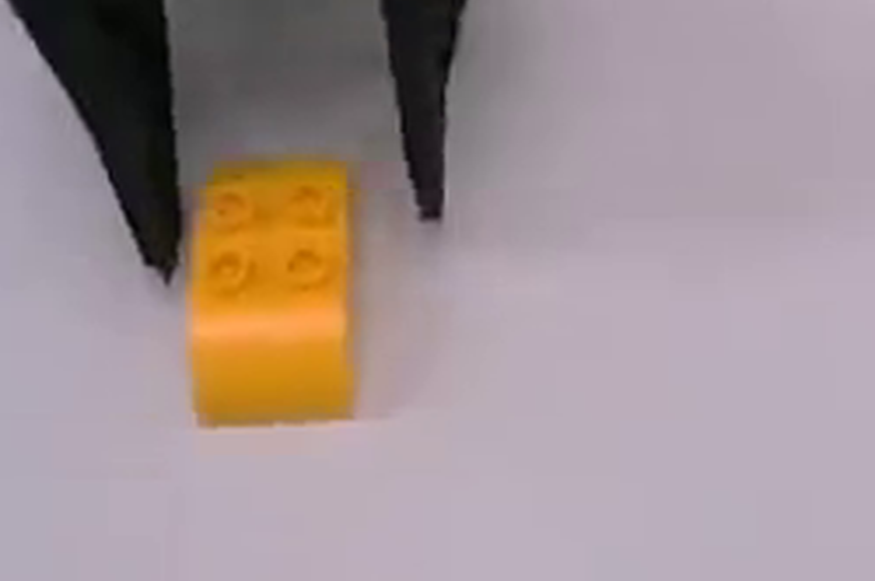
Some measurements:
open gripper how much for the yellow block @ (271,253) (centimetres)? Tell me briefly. A gripper closing on the yellow block @ (271,253) needs an opening of about 3.3 cm.
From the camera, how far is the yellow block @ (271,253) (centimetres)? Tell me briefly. Seen from the camera, the yellow block @ (271,253) lies at a depth of 28.5 cm.
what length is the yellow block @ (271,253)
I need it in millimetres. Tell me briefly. The maximum extent of the yellow block @ (271,253) is roughly 54 mm.
